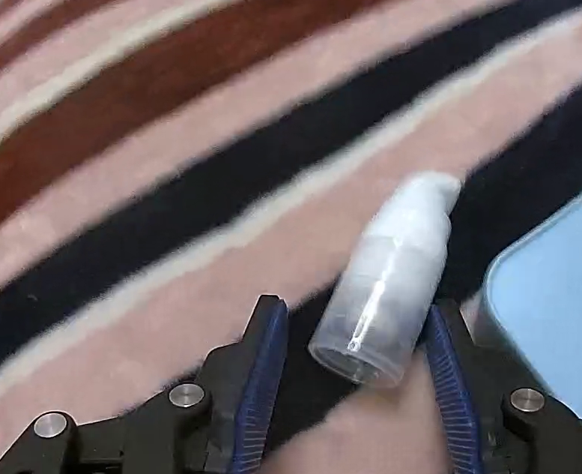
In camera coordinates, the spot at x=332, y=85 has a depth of 18 cm.
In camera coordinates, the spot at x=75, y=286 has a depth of 15 cm.
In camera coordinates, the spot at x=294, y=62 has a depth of 20 cm.
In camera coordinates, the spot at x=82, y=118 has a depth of 21 cm.
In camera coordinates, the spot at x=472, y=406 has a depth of 8 cm.
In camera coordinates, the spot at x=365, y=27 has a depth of 20 cm.
